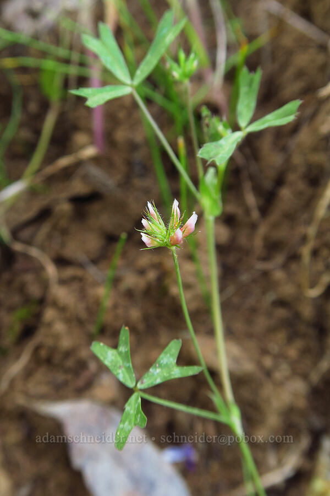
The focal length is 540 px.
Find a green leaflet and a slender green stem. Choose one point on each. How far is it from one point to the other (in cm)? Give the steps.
Green leaflet: pixel (158, 46), depth ≈ 9.6 cm
Slender green stem: pixel (217, 312), depth ≈ 10.5 cm
Offset across the image ≈ 4.9 cm
Depth offset = 10.5 - 9.6 = 0.9 cm
Straight-line distance = sqrt(offset across the image^2 + depth offset^2) = sqrt(4.9^2 + 0.9^2) = 5.0 cm
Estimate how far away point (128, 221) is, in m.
0.134
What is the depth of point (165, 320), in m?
0.125
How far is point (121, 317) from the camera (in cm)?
12.4
